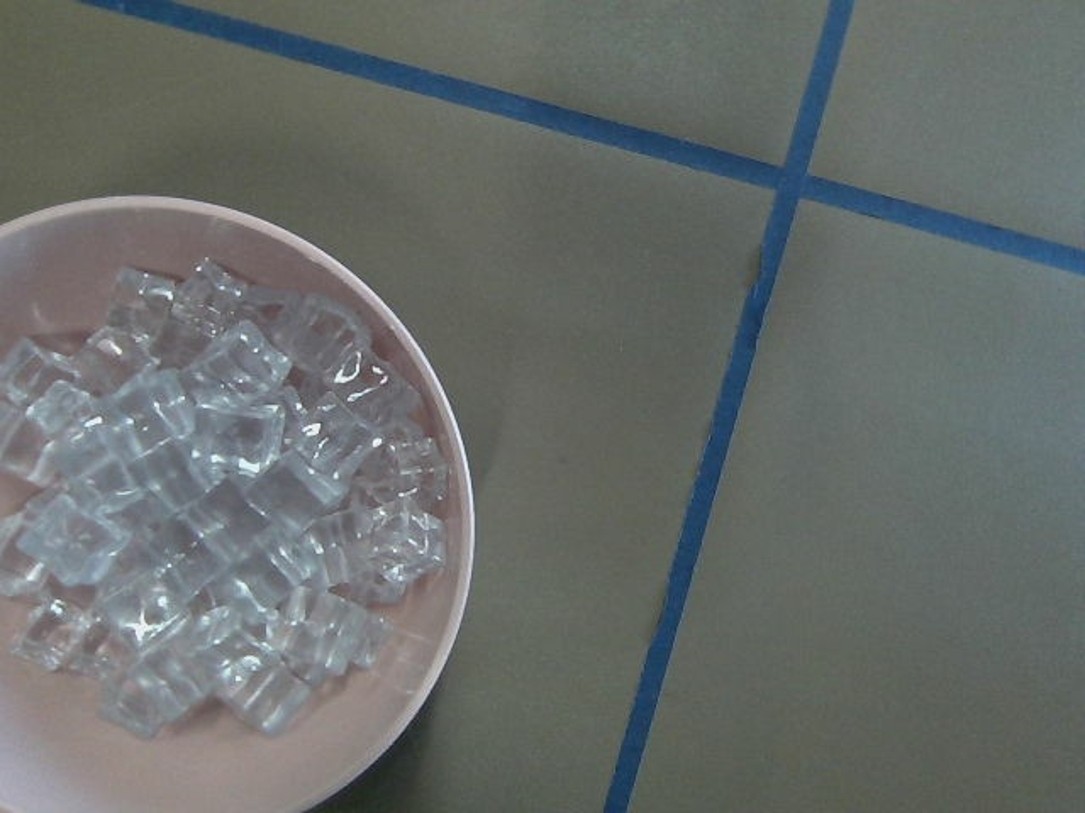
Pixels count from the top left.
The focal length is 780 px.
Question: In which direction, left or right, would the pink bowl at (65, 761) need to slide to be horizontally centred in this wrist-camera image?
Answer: Right

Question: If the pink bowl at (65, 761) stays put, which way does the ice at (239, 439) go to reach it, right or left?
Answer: Left

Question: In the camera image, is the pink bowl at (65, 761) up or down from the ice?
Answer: Down

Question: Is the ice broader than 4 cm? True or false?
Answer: False

